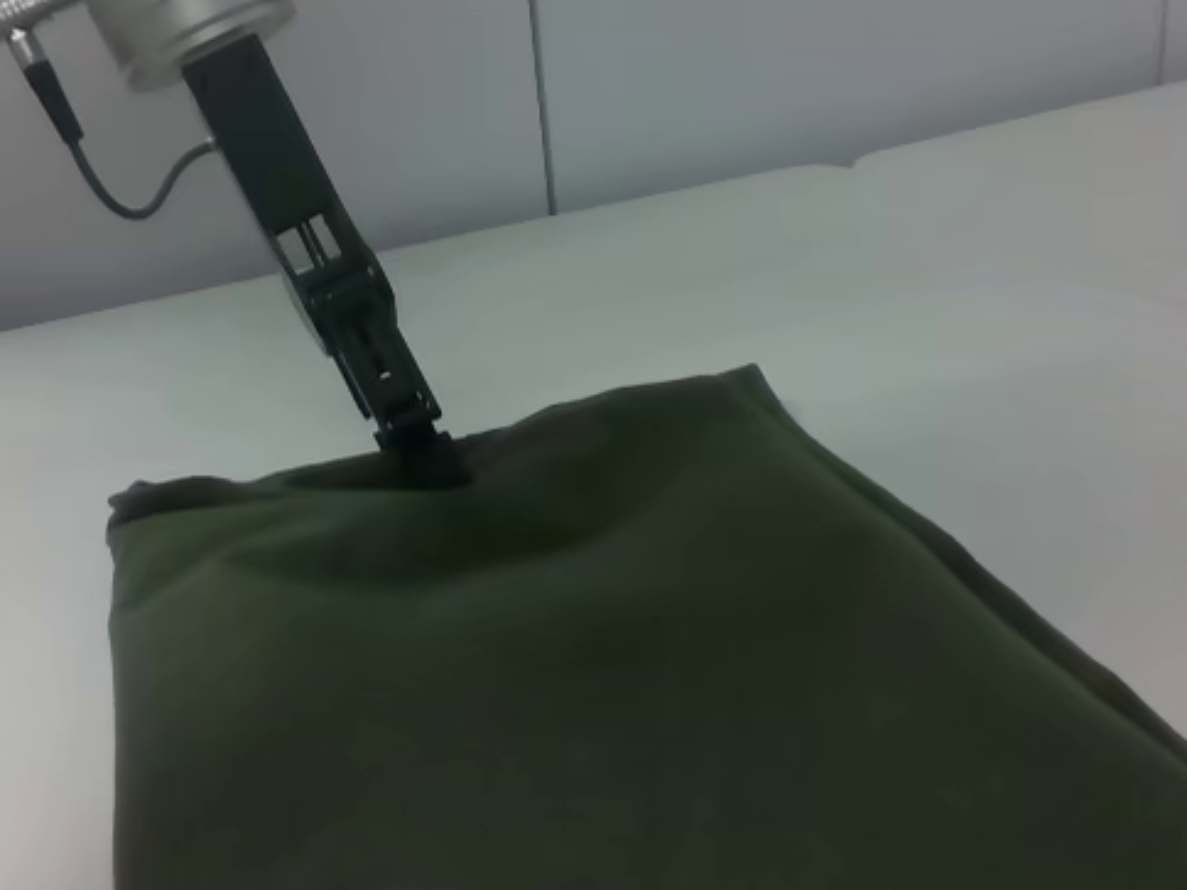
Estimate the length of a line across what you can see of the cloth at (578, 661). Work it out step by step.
True size: about 26.0 cm
Edge pixels: (116, 661), (1090, 661)
Size in the image = 1090 - 116 = 974 px
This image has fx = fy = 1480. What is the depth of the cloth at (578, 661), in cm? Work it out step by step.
Distance from the camera = focal length * true size / size in the image = 1480 * 26.0 / 974 = 39.5 cm
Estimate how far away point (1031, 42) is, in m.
0.872
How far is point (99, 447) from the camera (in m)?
0.582
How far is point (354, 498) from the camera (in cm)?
49.0
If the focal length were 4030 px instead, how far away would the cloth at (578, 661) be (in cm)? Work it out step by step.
Distance from the camera = focal length * true size / size in the image = 4030 * 26.0 / 974 = 107.6 cm
